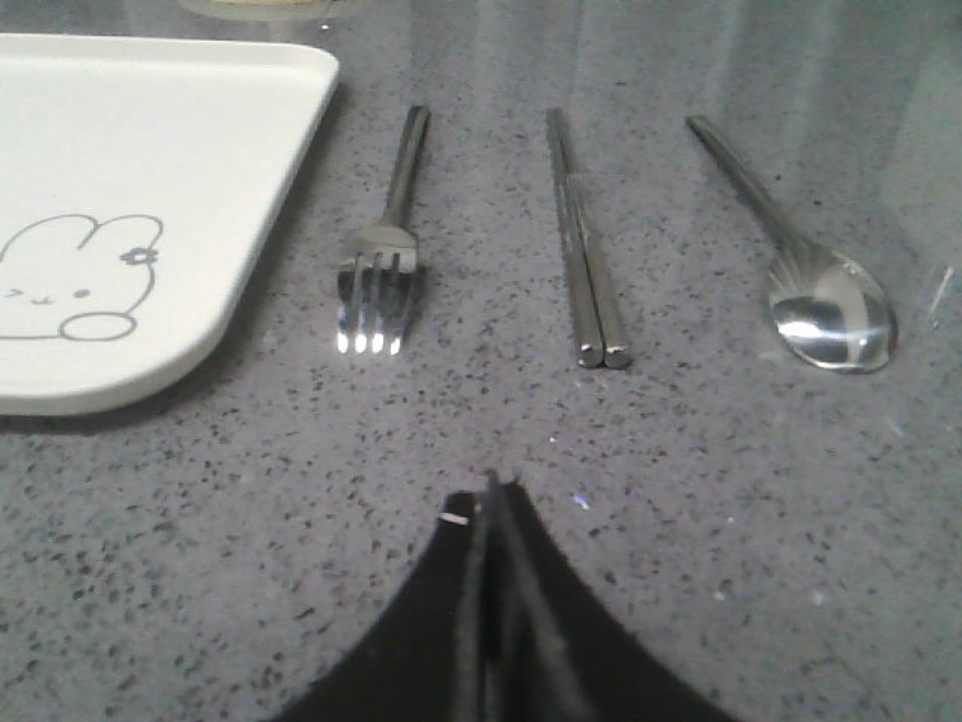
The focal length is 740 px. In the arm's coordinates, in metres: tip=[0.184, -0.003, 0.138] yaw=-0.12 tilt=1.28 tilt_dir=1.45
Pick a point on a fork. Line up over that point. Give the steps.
Fork: pixel (384, 248)
Where the gripper would land: (498, 666)
Gap right in the image ≈ -0.031 m
Gap up in the image ≈ 0.124 m
Image right, in the arm's axes = (cos(yaw), sin(yaw)) = (cos(-0.12), sin(-0.12)) = (0.993, -0.120)
Image up, in the arm's axes = (-sin(yaw), cos(yaw)) = (0.120, 0.993)
Move = gap right · image right + gap up · image up = -0.031 · (0.993, -0.120) + 0.124 · (0.120, 0.993) = (-0.016, 0.127) m
Target = tip + move = (0.184, -0.003) + (-0.016, 0.127) = (0.168, 0.124) m
Distance to move = √((-0.016)² + 0.127²) = 0.128 m
Lined up before moving (within 0.02 m)? 0.128 ≥ 0.02, so no
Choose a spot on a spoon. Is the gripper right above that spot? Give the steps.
Spoon: pixel (797, 256)
Where the gripper would land: (498, 666)
Gap right in the image ≈ 0.107 m
Gap up in the image ≈ 0.148 m
Image right, in the arm's axes = (cos(yaw), sin(yaw)) = (cos(-0.12), sin(-0.12)) = (0.993, -0.120)
Image up, in the arm's axes = (-sin(yaw), cos(yaw)) = (0.120, 0.993)
Move = gap right · image right + gap up · image up = 0.107 · (0.993, -0.120) + 0.148 · (0.120, 0.993) = (0.124, 0.134) m
Target = tip + move = (0.184, -0.003) + (0.124, 0.134) = (0.308, 0.131) m
Distance to move = √(0.124² + 0.134²) = 0.183 m
Lined up (within 0.02 m)? 0.183 ≥ 0.02, so no
